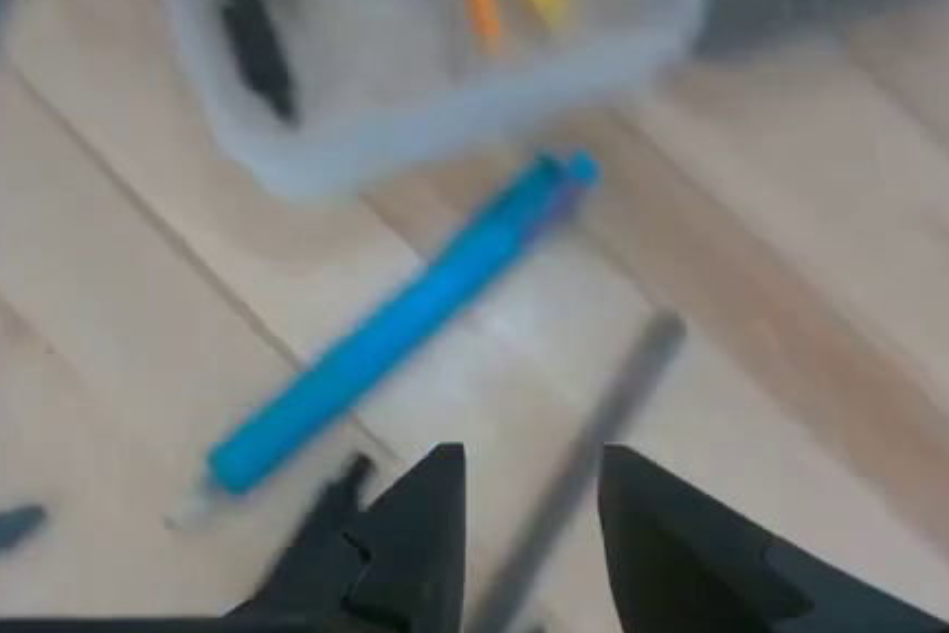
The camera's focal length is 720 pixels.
Looking from the camera, where would a wedge on the blue pen at x=534, y=203 stop it from drifting sideways into the black pen at x=255, y=47, left or right? Left
Which way would you flick the blue pen at x=534, y=203, left or right from the camera's view, to shrink its gap to the black pen at x=255, y=47? Left
